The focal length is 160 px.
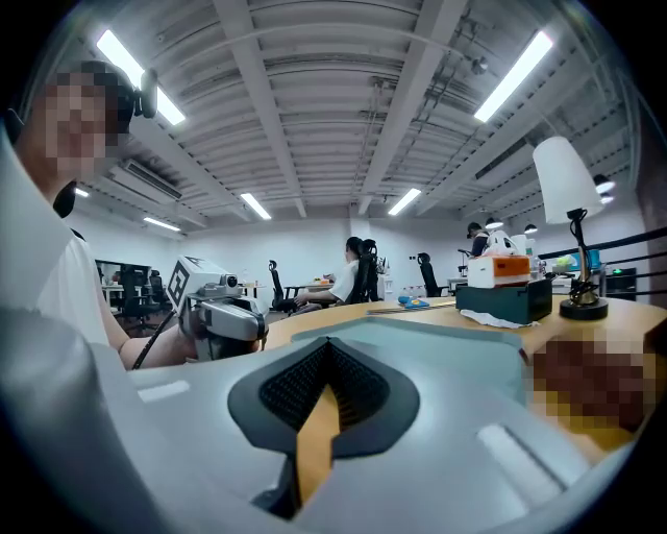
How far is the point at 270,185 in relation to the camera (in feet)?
10.470

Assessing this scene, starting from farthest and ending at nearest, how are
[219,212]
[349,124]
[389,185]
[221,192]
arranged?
[219,212], [389,185], [221,192], [349,124]

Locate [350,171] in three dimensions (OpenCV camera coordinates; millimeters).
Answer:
(447, -1842, 2978)

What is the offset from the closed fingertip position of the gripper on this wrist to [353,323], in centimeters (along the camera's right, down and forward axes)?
(6.9, 10.5, 27.1)

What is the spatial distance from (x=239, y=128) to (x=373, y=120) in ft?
6.238

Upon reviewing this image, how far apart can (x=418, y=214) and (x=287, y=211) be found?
3.978 metres

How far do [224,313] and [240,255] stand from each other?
4.628m

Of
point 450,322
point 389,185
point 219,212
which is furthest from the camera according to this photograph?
point 219,212

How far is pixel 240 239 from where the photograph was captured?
418.9 cm

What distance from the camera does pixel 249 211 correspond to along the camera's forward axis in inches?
164.08

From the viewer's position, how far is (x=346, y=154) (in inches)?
98.36

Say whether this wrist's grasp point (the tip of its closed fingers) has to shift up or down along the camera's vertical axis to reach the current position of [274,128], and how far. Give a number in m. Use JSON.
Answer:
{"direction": "up", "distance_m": 1.747}

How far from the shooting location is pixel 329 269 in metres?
4.231

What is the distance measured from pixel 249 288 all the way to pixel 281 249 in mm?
1349

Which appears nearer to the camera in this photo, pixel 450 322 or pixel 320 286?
pixel 450 322

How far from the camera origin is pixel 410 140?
6.812ft

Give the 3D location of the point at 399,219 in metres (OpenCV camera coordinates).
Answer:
(2.163, -1.271, 4.508)

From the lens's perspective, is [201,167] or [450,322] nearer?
[450,322]

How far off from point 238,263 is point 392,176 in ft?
14.781

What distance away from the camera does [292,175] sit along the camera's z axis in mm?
2658

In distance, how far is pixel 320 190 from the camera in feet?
11.958

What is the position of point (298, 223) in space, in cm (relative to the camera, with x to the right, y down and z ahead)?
(-86.2, -105.9, 436.3)

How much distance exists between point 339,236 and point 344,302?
3298 millimetres

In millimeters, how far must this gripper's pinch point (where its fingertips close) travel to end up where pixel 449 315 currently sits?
447

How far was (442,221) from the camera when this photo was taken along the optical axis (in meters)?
4.483

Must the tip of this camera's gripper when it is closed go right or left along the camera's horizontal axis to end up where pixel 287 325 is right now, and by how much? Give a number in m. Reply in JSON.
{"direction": "left", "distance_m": 0.109}
